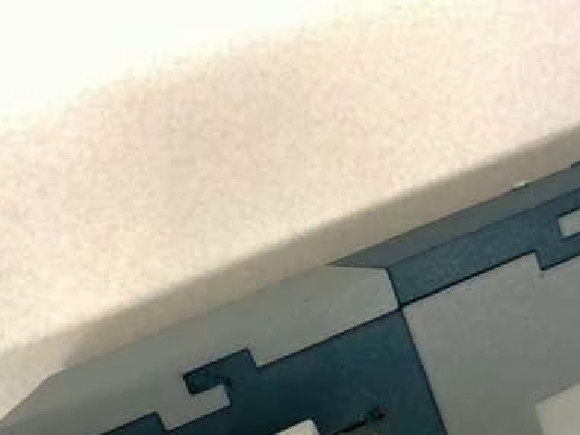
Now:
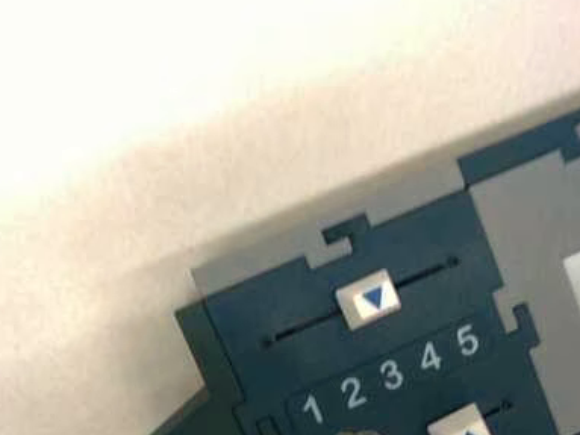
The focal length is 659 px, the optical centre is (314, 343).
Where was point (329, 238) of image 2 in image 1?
[194, 386]
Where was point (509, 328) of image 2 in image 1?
out of view
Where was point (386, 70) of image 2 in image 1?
[313, 102]
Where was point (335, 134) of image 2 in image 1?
[243, 186]
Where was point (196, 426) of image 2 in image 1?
out of view
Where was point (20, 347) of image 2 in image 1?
out of view
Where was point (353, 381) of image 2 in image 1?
out of view
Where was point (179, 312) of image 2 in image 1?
out of view
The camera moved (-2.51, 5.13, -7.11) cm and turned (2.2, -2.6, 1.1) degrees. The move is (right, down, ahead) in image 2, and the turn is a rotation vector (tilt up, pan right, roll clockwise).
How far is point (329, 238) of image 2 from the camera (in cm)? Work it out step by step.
Match in image 1: (194, 386)
Lens distortion: small
With the camera's turn undone = (194, 386) rotated by (-2.2, 2.6, -1.1) degrees = (225, 413)
Shift in y = 413 − 238 = 175 px
Pixels from centre = 413 − 343 = 70 px
Depth = (focal length × move down − pixels from centre × move ahead) / shift = (659 × 5.13 − 70 × (-7.11)) / 175 = (3380.67 − (-497.7)) / 175 = 3878.37 / 175 = 22.2 cm
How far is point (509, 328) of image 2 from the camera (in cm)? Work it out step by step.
Match in image 1: out of view, so can't triangulate
Depth by eye ≈ 23.4 cm
